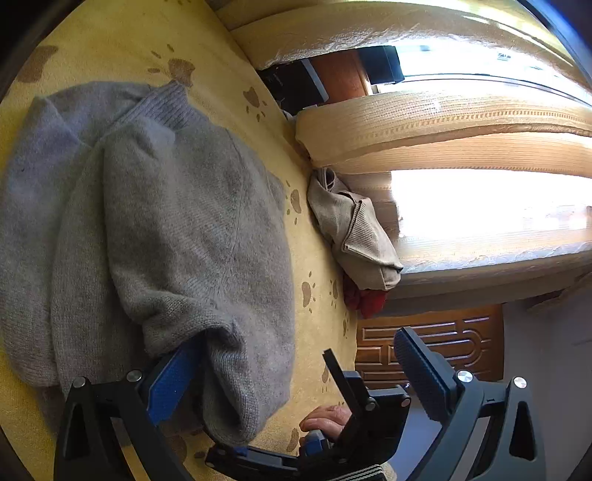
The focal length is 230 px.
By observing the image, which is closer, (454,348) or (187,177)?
(187,177)

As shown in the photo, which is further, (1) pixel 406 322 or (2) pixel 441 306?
(1) pixel 406 322

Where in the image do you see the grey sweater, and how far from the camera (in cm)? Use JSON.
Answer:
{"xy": [177, 222], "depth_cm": 11.1}

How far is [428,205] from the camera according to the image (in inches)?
22.64

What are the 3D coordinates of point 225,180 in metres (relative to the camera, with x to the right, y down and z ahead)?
(-0.052, -0.058, 0.152)

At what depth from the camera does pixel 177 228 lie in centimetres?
11.1

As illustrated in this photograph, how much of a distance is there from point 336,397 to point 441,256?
1.727 feet

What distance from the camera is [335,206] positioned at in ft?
1.361

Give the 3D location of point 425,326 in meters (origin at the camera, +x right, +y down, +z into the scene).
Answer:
(1.142, 0.591, 1.751)

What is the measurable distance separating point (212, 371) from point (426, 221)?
72.6cm

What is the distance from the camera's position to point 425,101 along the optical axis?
0.221 m

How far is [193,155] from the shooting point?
13.4 cm

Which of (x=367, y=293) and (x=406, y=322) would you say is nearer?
(x=367, y=293)

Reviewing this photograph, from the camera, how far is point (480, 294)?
0.814m

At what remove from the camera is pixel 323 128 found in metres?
0.306

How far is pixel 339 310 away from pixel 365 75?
486mm

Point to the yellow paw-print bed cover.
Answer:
(111, 44)

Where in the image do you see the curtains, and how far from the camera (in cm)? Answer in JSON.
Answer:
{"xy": [462, 122], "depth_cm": 21.3}

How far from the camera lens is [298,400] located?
0.915ft

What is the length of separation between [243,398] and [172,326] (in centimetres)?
4.7
